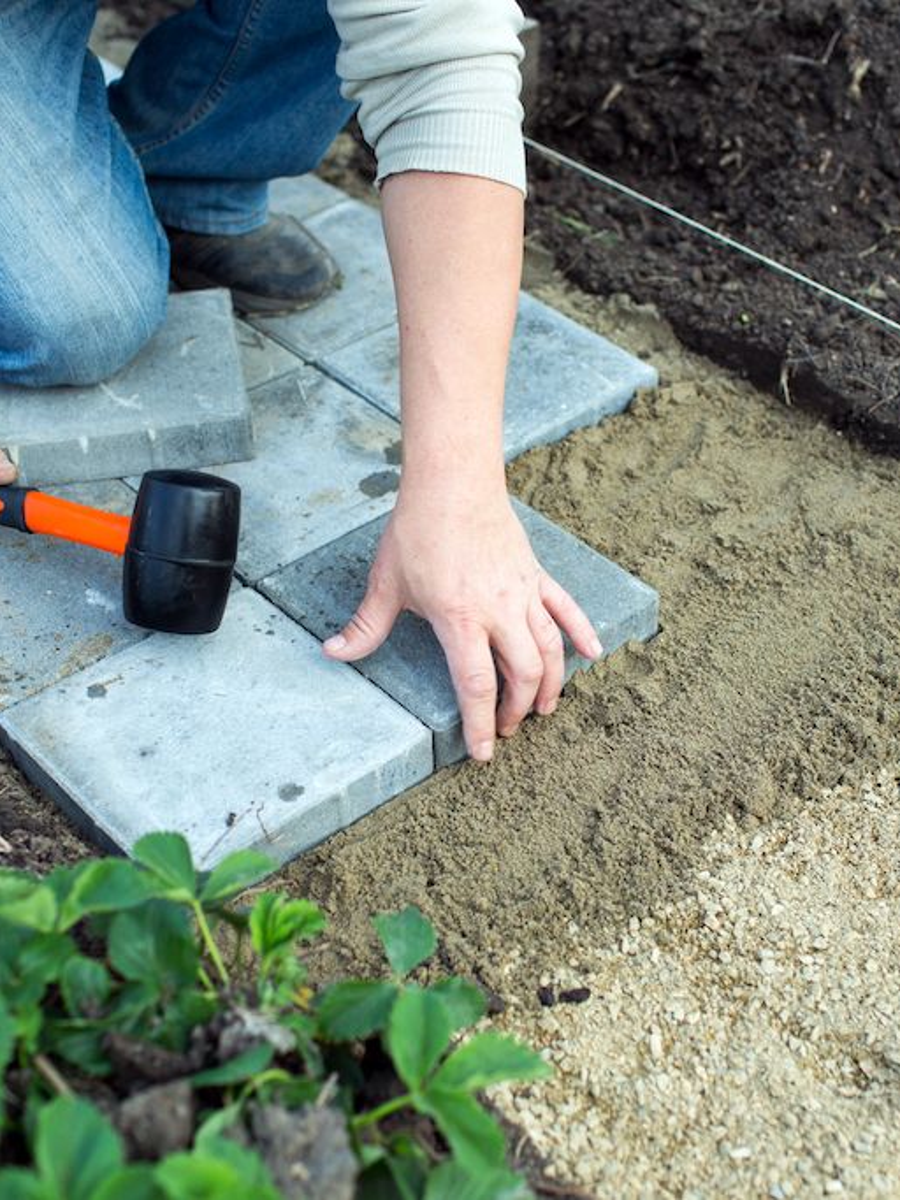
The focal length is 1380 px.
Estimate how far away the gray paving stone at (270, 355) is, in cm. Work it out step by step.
Edge pixels: (248, 323), (248, 391)
True span ≈ 14.2 cm
Apparent span = 391 - 323 = 68 px
Distance = focal length * true span / apparent span = 1380 * 14.2 / 68 = 288.2 cm
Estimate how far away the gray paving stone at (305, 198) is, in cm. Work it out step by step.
Edge pixels: (270, 208), (347, 194)
True span ≈ 19.4 cm
Apparent span = sqrt((347 - 270)^2 + (208 - 194)^2) = 78 px
Distance = focal length * true span / apparent span = 1380 * 19.4 / 78 = 343.2 cm
